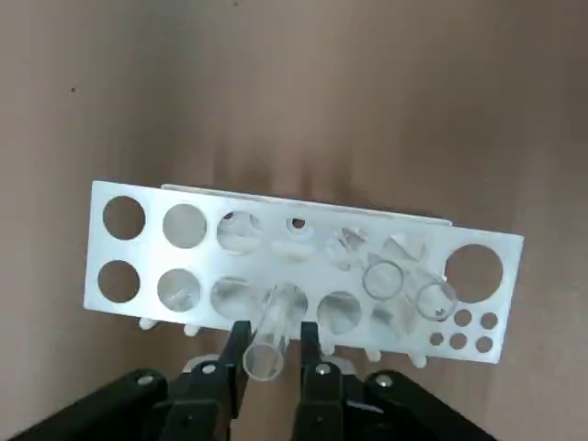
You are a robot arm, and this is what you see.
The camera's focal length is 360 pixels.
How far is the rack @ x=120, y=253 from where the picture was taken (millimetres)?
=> It's about 183 millimetres away.
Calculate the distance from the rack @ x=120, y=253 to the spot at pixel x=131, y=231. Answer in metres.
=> Around 0.107 metres.
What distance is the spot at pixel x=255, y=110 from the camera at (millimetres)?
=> Somewhere near 269 millimetres.
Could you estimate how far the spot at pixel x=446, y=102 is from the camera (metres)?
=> Somewhere near 0.264 metres.
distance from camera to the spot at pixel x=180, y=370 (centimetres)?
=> I'd estimate 29.1 centimetres.
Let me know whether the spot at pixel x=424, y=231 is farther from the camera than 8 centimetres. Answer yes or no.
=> yes
